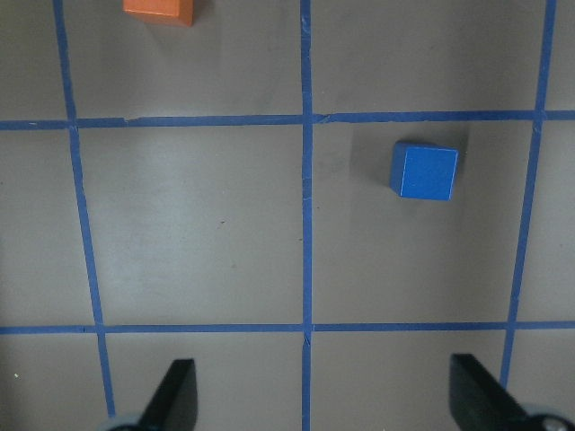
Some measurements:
To center the gripper on the blue block, go left or right?
Answer:
Right
How far forward must the end effector still travel before its fingertips come level with the blue block?
Answer:
24.4 centimetres
